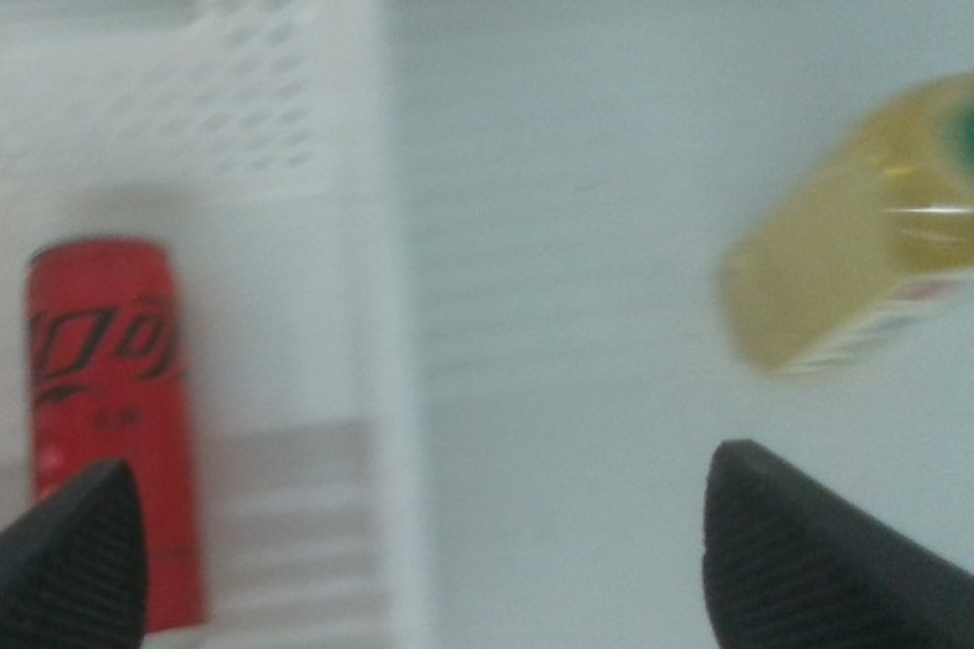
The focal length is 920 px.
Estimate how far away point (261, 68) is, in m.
0.324
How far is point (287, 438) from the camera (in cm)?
35.6
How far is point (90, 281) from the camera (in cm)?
31.7
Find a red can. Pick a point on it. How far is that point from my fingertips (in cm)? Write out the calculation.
Where the fingertips would meet: pixel (424, 522), depth ≈ 11.9 cm
Red can: pixel (110, 418), depth ≈ 30.3 cm
Ahead = object depth − fingertip depth = 30.3 − 11.9 = 18.4 cm
Right of the fingertips ≈ -9.7 cm
Down from the fingertips ≈ 1.4 cm
Distance = √(ahead² + right² + down²) = √(18.4² + (-9.7)² + 1.4²) = 20.8 cm
